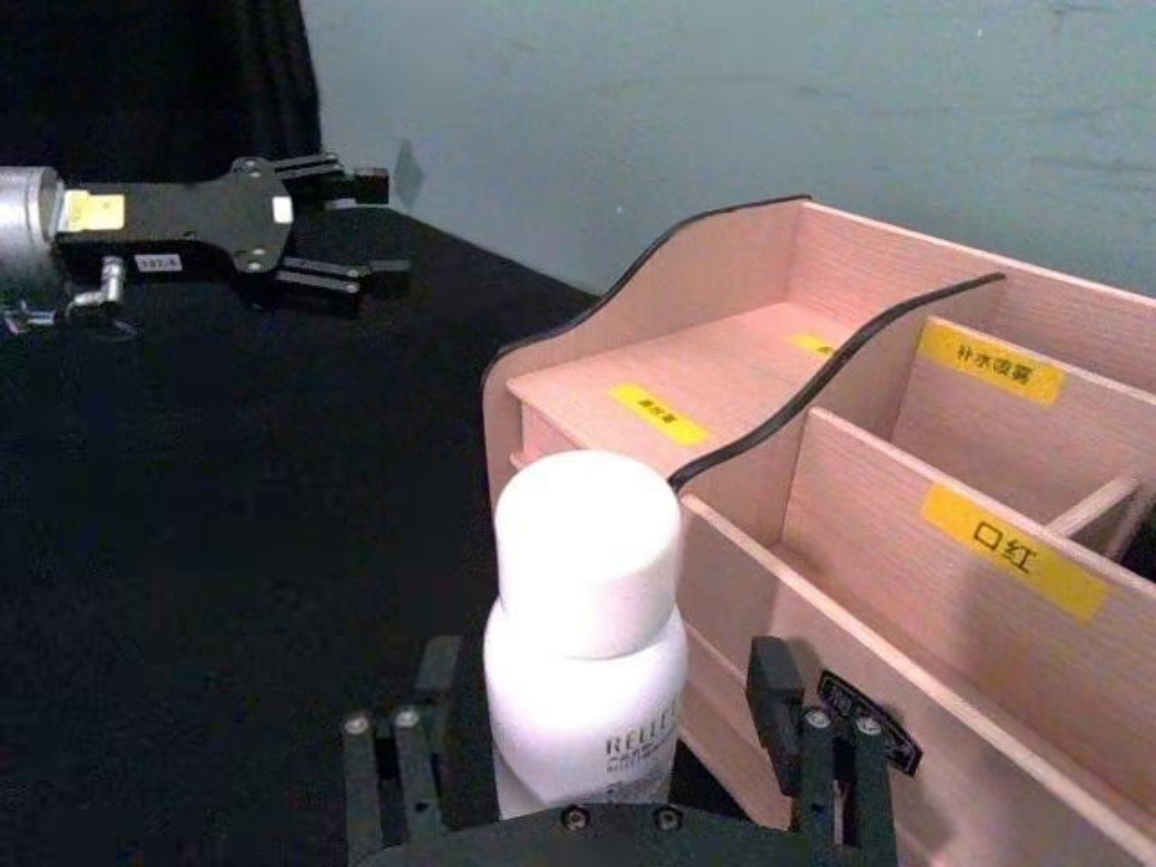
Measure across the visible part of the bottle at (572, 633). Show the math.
Physical size ≈ 4.1 cm
Edge pixels: (487, 637), (683, 628)
Size in pixels = sqrt((683 - 487)^2 + (637 - 628)^2) = 196 px
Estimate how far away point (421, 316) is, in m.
0.572
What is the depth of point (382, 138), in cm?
80.7
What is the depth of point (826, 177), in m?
0.418
